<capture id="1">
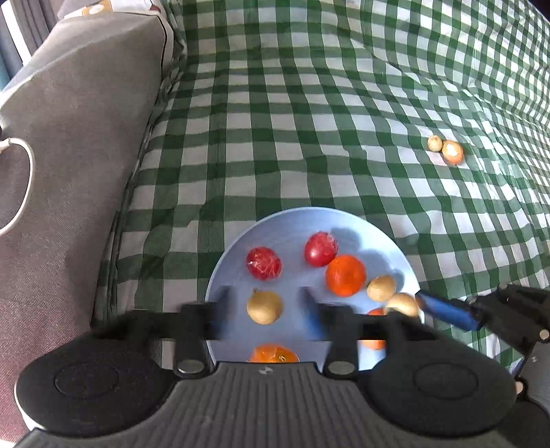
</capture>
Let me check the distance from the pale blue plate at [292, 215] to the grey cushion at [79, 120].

0.217m or so.

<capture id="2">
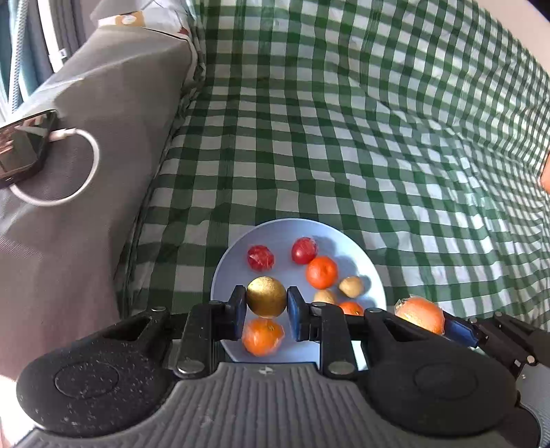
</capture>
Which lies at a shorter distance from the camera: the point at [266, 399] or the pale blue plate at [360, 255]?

The point at [266, 399] is the nearer one.

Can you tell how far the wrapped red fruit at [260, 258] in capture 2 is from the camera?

Close to 0.271m.

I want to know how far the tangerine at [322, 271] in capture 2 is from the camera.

The camera is 0.272m from the tangerine at [322, 271] in capture 2.

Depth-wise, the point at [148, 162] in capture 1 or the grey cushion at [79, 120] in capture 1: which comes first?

The grey cushion at [79, 120] in capture 1 is closer.

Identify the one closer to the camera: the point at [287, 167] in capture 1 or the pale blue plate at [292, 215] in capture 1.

The pale blue plate at [292, 215] in capture 1 is closest.

